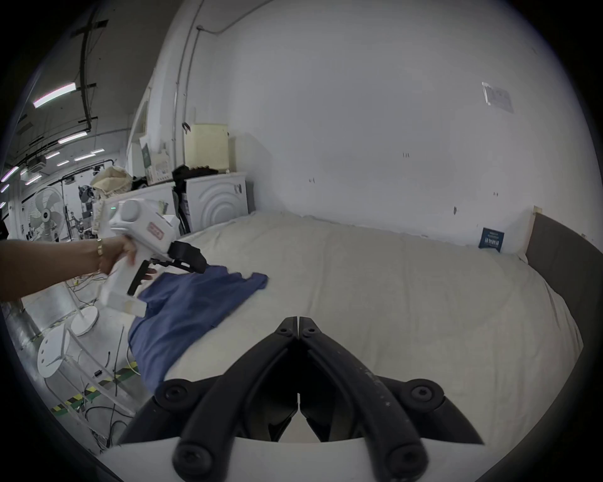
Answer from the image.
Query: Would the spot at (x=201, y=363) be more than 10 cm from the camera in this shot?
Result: Yes
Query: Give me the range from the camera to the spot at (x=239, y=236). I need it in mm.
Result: The depth of the spot at (x=239, y=236) is 869 mm.
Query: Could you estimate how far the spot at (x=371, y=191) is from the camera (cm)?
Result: The spot at (x=371, y=191) has a depth from the camera of 103.2 cm.
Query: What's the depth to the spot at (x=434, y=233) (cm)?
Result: The camera sees the spot at (x=434, y=233) at a depth of 88.4 cm.
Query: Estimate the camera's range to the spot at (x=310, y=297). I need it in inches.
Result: Looking through the camera, the spot at (x=310, y=297) is about 17.4 in away.
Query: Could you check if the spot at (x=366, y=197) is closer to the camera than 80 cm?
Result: No
